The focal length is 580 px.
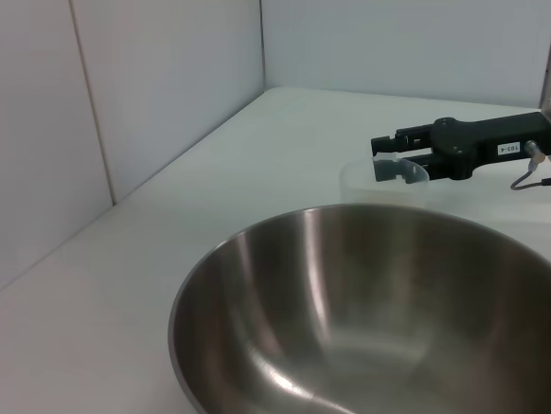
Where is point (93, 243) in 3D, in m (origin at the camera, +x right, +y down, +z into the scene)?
(-0.170, 0.034, 0.538)

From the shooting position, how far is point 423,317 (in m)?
0.403

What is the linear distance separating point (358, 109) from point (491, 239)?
0.449 m

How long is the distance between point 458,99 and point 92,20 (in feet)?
1.656

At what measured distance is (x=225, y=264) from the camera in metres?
0.373

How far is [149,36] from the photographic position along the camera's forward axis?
23.67 inches

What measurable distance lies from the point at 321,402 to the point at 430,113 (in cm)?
50.6

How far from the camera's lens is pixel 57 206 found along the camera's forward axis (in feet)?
1.714

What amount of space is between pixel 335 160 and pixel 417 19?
0.824 ft

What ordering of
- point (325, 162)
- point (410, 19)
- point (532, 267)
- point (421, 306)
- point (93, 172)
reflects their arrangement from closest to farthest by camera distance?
point (532, 267) → point (421, 306) → point (93, 172) → point (325, 162) → point (410, 19)

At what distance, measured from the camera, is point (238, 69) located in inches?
31.54

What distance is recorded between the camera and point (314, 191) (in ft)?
1.975

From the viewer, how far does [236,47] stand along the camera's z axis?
784 millimetres

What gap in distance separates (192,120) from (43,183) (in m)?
0.247

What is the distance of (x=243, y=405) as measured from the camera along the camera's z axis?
0.354m

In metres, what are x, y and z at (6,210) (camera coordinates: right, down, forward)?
(-0.220, 0.003, 0.471)

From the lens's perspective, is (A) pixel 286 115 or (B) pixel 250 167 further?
(A) pixel 286 115

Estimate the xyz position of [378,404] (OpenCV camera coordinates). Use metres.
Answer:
(0.063, 0.122, 0.362)

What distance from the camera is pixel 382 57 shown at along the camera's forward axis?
81.3 cm

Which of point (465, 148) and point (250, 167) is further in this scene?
point (250, 167)

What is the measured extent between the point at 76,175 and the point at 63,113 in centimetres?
6.1

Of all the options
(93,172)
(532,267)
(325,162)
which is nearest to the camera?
(532,267)

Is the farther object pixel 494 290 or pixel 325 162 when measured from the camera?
pixel 325 162
